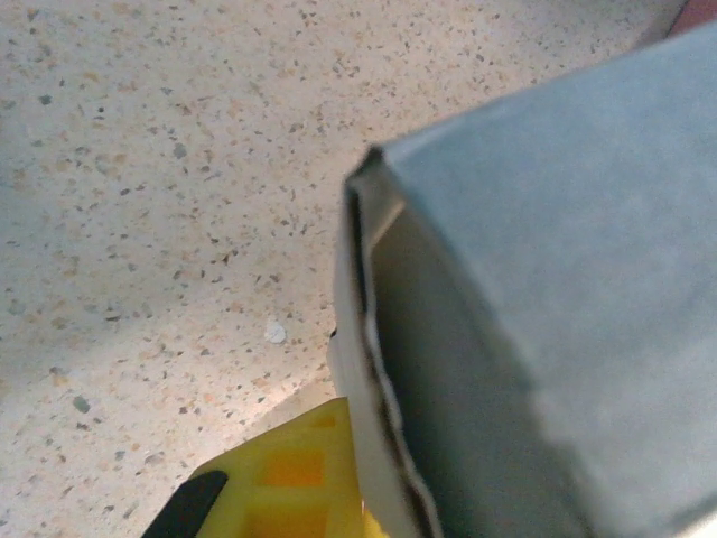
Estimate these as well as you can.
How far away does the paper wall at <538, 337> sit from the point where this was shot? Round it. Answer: Approx. 0.05 metres.
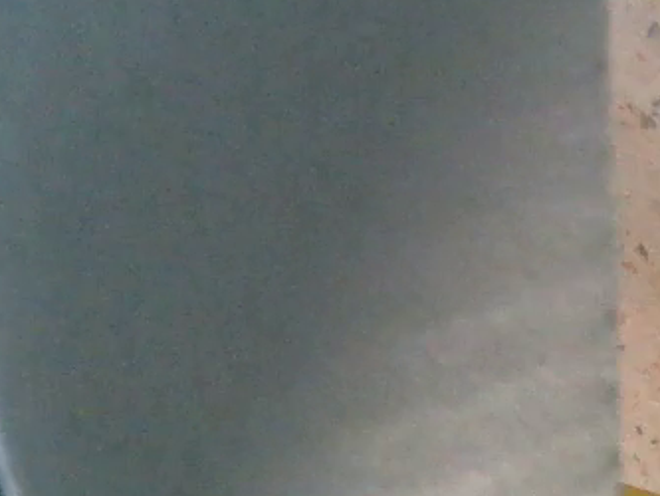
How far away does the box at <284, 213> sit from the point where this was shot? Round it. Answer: Approx. 0.05 metres.
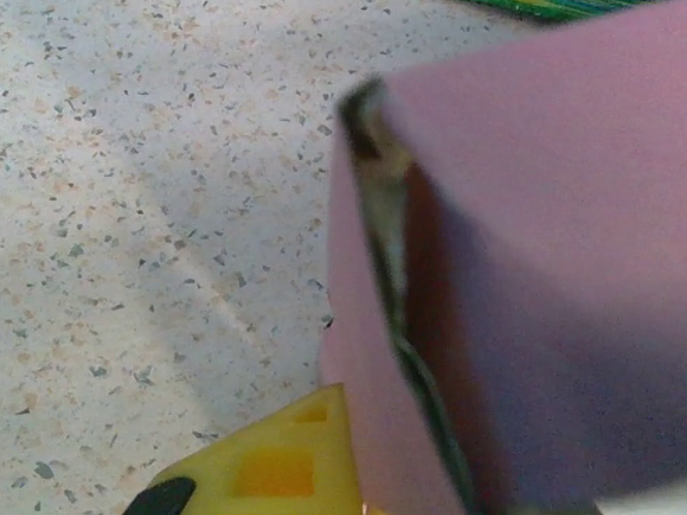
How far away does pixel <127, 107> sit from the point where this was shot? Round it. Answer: Approx. 0.17 metres.
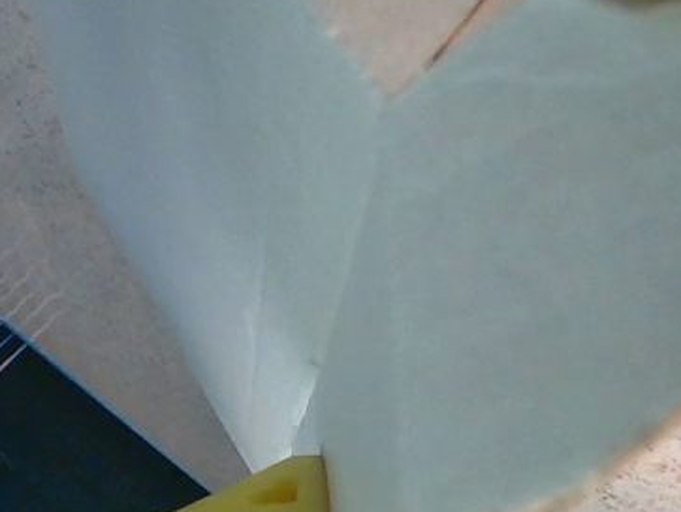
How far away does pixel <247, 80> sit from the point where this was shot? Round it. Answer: Approx. 0.16 metres.
